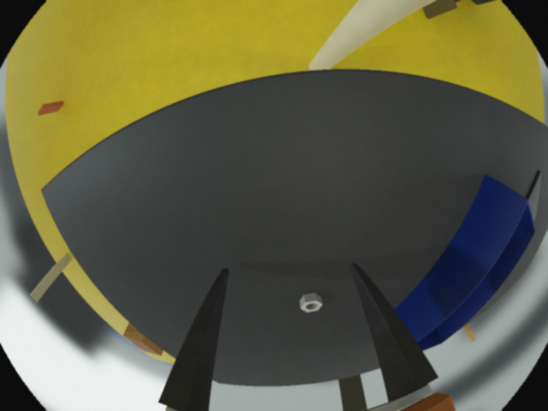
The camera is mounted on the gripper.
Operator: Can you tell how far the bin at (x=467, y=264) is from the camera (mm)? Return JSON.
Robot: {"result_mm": 98}
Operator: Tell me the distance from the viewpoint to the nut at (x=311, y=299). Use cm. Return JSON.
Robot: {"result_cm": 13.9}
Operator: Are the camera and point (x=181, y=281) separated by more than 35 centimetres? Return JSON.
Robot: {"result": false}
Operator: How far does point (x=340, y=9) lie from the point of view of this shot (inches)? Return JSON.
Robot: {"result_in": 23.9}
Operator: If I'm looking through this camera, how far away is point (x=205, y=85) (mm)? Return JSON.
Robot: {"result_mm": 833}
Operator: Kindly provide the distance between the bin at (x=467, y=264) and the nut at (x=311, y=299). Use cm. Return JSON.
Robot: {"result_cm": 14.6}
